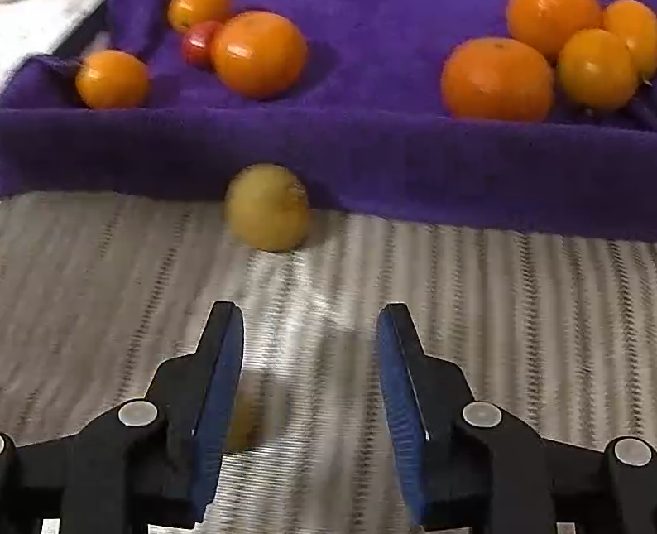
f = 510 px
Tell me how far into the scene the spot at 26,469 sits, measured from the camera. (in mm)
Answer:
roughly 69 mm
Hey, which is nearer the camera, the spot at 242,73 or the spot at 590,350?
Answer:
the spot at 590,350
For this image, is the spot at 285,401 less than 90 mm away from the camera? Answer yes or no.
Answer:
no
What's the length of the vector from the spot at 590,350 to the spot at 285,401 in mm?
Answer:
roughly 92 mm
Compute the depth of the spot at 345,89 in camera coordinates. (in mm)
Answer:
roughly 212 mm
How far is the spot at 454,357 to the spot at 242,73 in mm?
Answer:
roughly 142 mm
Let me know the depth of the spot at 274,347. (in mm)
Answer:
roughly 156 mm
Would you say the spot at 454,357 lies more than 90 mm from where the camera is? Answer yes or no.
Answer:
yes
